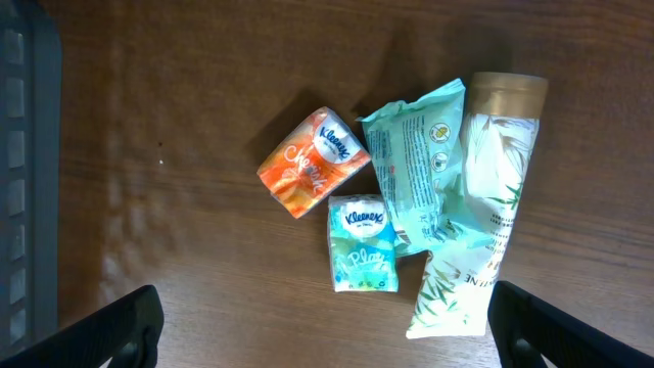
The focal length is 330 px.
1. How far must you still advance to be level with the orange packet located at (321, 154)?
0.163 m.
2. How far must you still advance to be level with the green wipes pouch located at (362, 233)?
0.140 m.
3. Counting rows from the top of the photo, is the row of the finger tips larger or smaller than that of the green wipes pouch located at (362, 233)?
Larger.
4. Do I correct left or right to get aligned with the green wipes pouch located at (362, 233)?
Right.
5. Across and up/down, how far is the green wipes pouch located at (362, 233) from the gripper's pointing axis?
Right: 0.026 m and down: 0.072 m.
